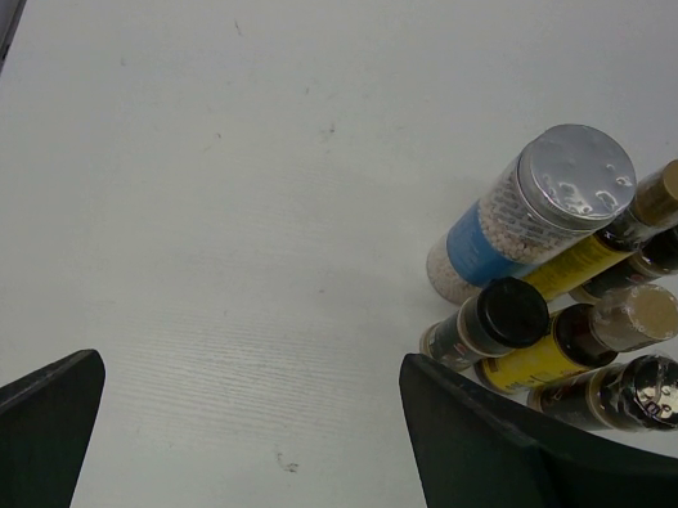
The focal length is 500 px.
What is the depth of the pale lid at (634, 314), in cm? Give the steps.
Real size ≈ 2.8 cm
Edge pixels: (628, 287), (643, 346)
Size in the image = √((643 − 628)² + (346 − 287)²) = 61 px
Distance from the camera = focal length × real size / size in the image = 500 × 2.8 / 61 = 23.0 cm
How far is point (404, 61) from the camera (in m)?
0.44
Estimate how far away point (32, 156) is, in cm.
39.6
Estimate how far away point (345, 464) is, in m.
0.34
